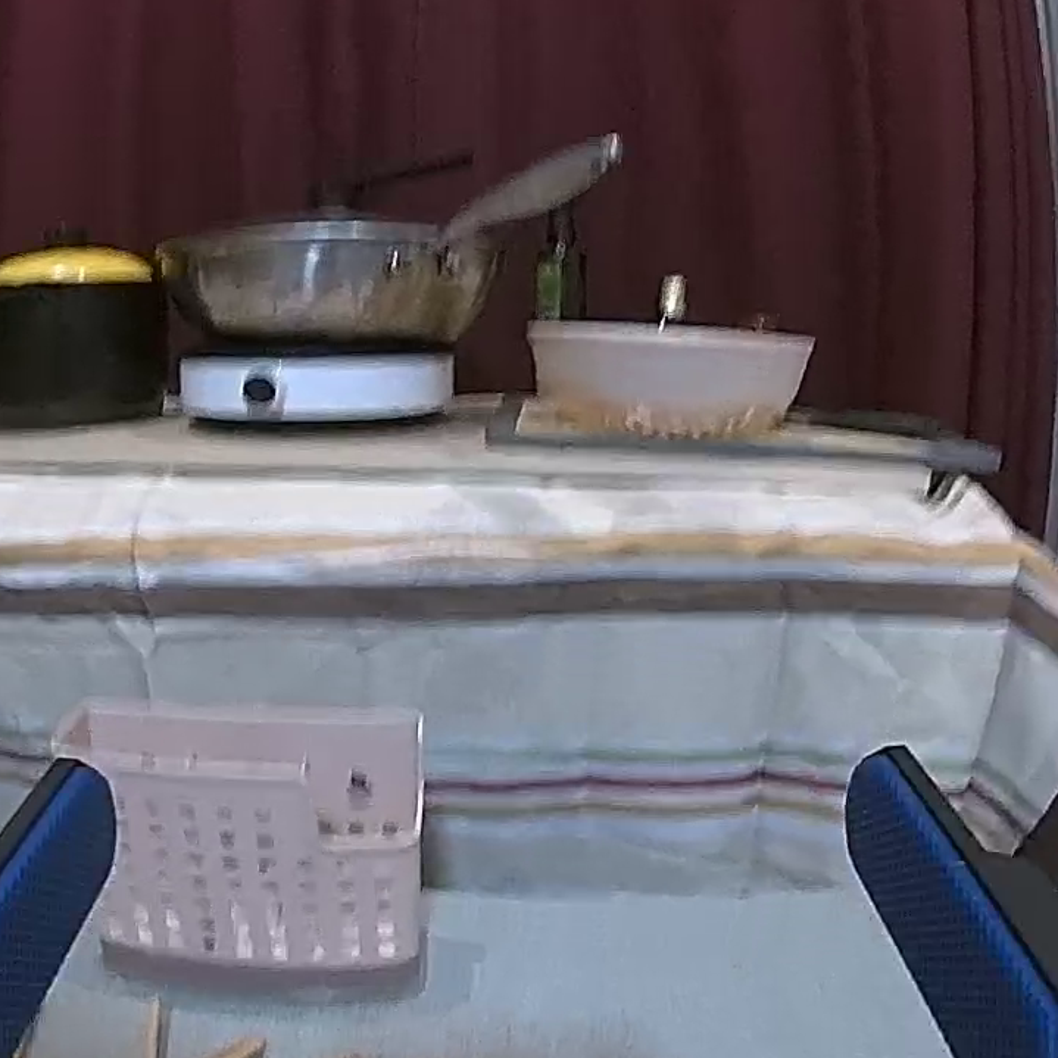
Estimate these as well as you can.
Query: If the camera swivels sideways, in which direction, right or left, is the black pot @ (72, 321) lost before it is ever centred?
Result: right
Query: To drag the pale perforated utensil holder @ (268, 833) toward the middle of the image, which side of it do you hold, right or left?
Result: right
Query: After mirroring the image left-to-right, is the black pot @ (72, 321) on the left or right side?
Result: right
